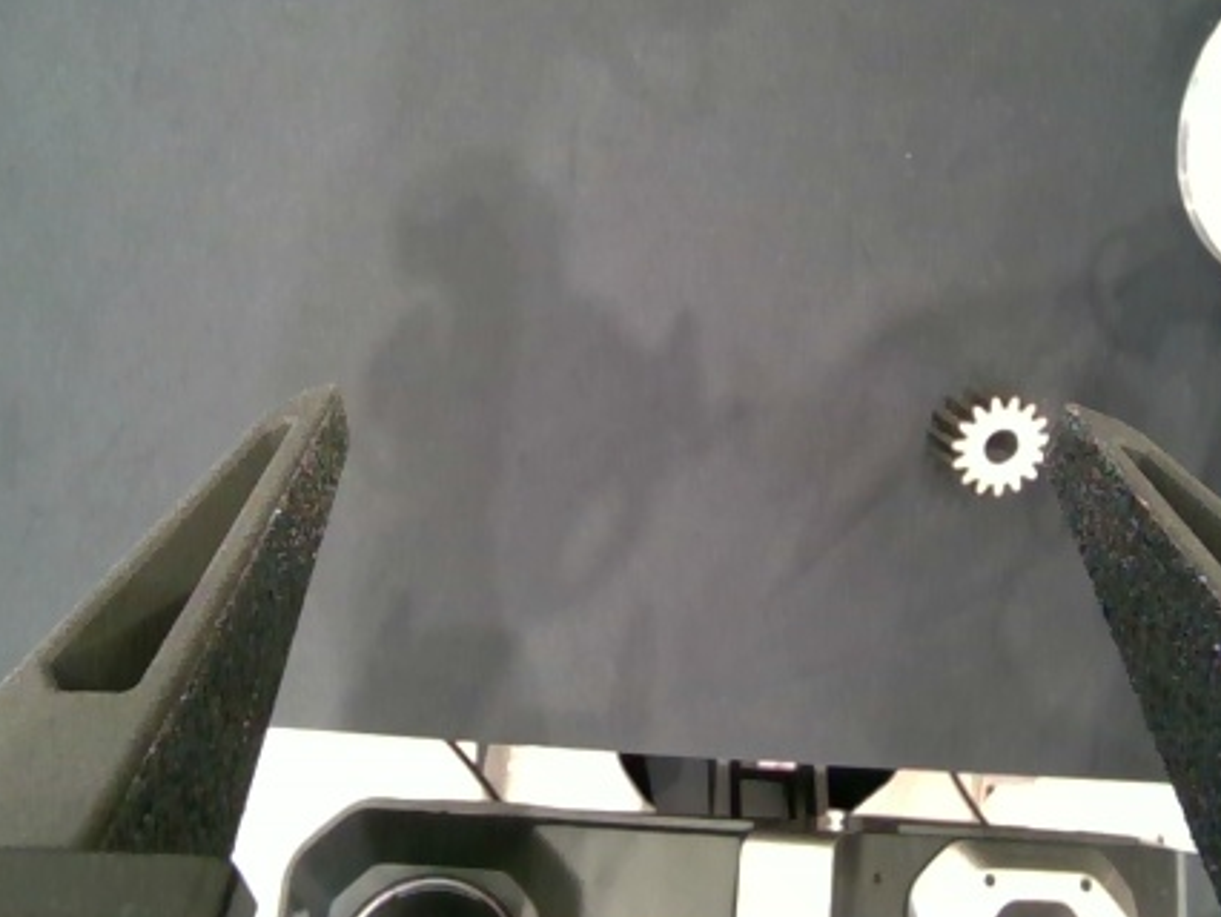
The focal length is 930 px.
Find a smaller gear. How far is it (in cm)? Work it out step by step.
Position in the image: (987, 431)
Opposite edges: (990, 399), (990, 494)
Apparent size = 494 - 399 = 95 px
Physical size ~ 3.9 cm
Distance = focal length * physical size / apparent size = 930 * 3.9 / 95 = 38.2 cm
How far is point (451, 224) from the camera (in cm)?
35.6
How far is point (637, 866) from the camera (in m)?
0.486
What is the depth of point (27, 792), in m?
0.066
